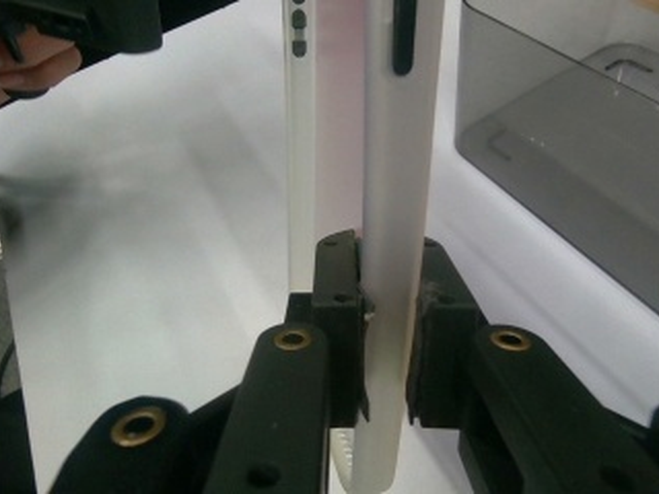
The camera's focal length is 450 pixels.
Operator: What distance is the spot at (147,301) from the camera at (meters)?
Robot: About 0.265 meters from the camera.
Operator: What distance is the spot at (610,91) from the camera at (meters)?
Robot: About 0.168 meters from the camera.
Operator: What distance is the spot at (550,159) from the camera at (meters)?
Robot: About 0.219 meters from the camera.
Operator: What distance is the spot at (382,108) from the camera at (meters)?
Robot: About 0.064 meters from the camera.
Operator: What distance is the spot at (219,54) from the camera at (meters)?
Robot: About 0.407 meters from the camera.
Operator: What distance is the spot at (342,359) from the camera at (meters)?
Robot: About 0.079 meters from the camera.
